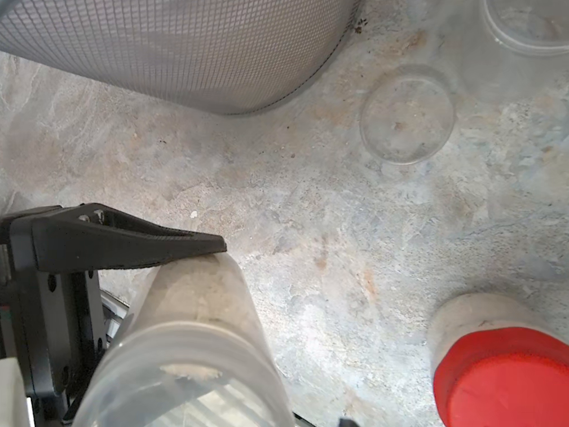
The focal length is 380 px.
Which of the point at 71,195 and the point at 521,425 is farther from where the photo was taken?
the point at 71,195

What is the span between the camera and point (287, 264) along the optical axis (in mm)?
375

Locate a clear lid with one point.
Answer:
(405, 114)

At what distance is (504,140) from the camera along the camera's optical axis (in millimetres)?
326

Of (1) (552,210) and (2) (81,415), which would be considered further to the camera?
(1) (552,210)

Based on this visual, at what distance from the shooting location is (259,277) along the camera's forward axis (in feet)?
1.258

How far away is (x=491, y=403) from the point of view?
21.2 cm

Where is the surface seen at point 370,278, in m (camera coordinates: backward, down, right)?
(-0.355, 0.054, 0.069)

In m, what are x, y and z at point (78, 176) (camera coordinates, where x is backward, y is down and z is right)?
(-0.449, -0.045, -0.270)

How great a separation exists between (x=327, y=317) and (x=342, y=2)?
9.60 inches

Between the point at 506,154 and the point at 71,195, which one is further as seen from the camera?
the point at 71,195

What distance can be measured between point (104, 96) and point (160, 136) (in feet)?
0.325

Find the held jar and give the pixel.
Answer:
(195,331)

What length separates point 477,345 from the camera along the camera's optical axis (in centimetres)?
22.7

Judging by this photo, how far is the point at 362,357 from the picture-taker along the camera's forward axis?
35.9 centimetres

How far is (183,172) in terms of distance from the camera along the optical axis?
403mm

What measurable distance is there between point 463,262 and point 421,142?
0.093m

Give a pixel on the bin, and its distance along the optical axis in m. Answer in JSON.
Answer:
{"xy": [168, 9], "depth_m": 0.165}

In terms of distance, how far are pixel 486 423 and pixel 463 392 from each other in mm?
15

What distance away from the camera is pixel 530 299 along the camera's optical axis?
326 millimetres
